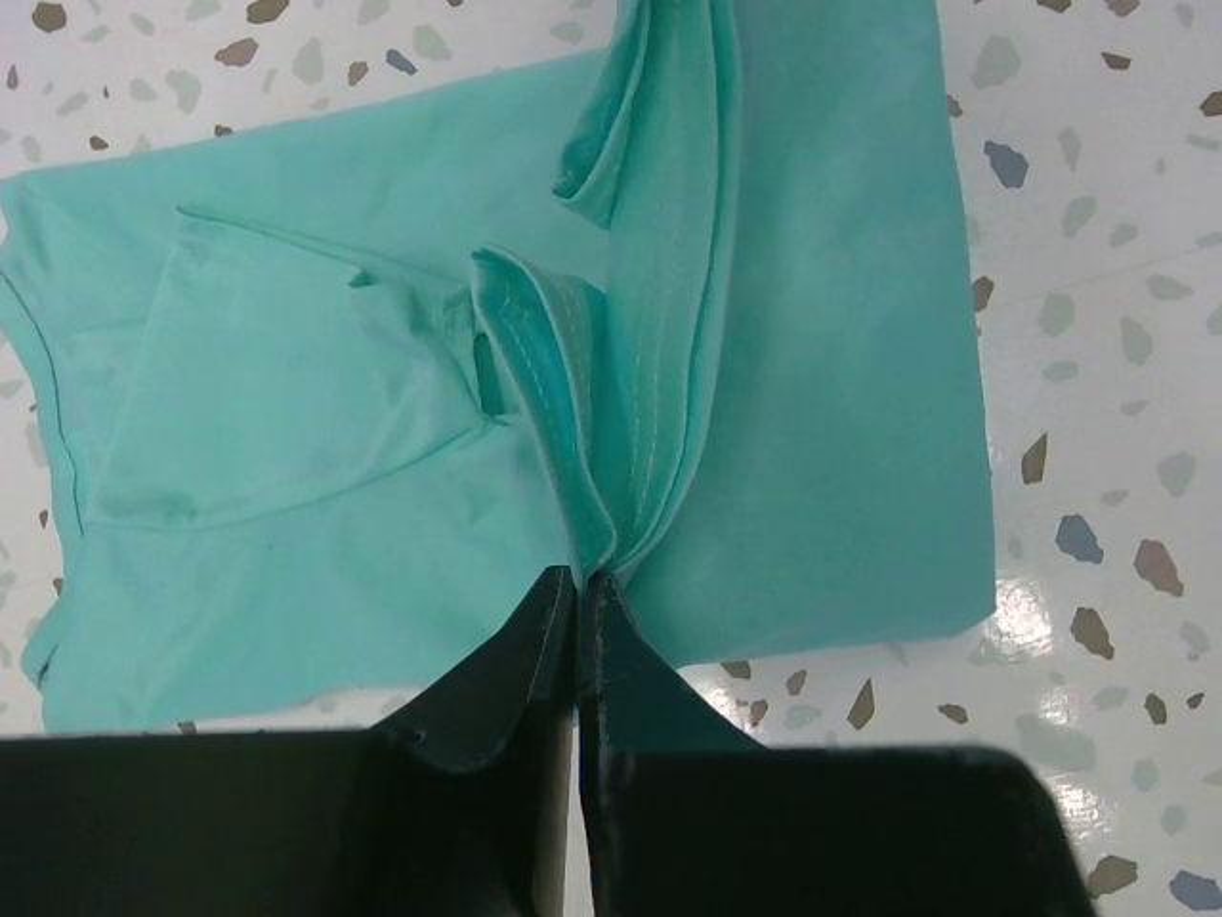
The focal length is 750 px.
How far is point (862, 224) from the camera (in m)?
0.258
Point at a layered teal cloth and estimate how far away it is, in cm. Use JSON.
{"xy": [621, 310], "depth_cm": 17.3}
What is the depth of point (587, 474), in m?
0.156
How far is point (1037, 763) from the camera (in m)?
0.255
